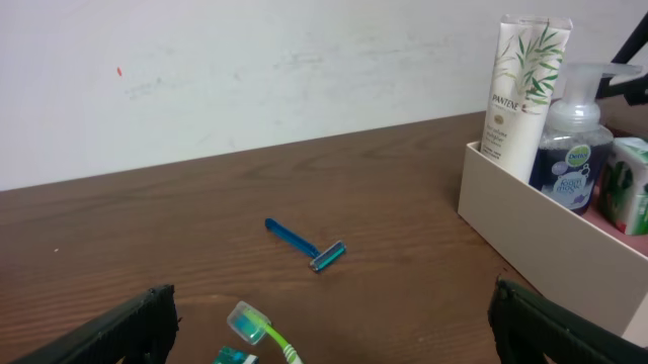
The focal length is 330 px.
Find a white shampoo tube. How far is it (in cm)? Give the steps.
Location: (534, 35)
Endpoints: (491, 84), (550, 101)
Apparent size = √((550 − 491)² + (101 − 84)²) = 61 px
True size ≈ 5.0 cm
Distance = focal length × true size / apparent size = 330 × 5.0 / 61 = 27.0 cm
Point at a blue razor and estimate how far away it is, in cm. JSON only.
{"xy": [325, 258], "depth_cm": 33.7}
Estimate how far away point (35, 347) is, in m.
0.289
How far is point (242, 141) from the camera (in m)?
0.598
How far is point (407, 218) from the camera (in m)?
0.395
